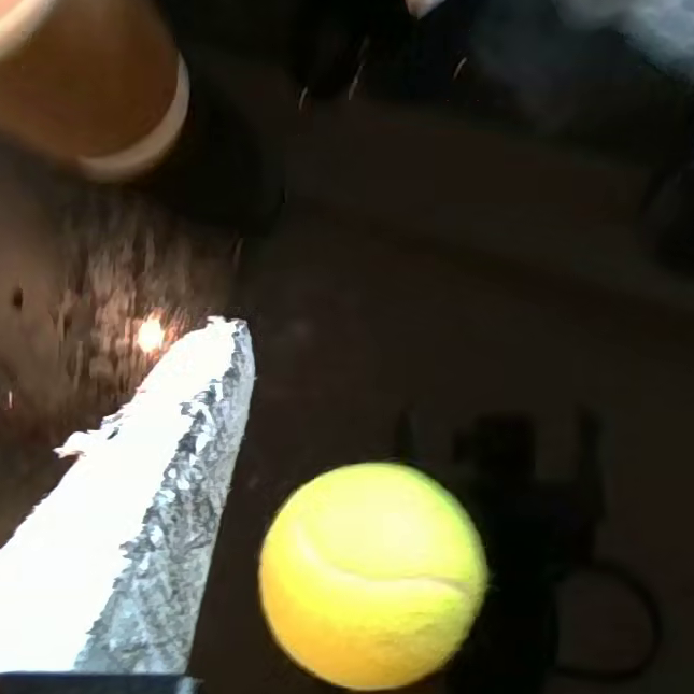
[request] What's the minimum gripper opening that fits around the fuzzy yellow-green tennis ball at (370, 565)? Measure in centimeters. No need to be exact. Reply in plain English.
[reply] About 7 cm across.
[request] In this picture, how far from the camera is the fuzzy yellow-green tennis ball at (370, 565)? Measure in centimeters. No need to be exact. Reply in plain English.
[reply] About 19 cm.
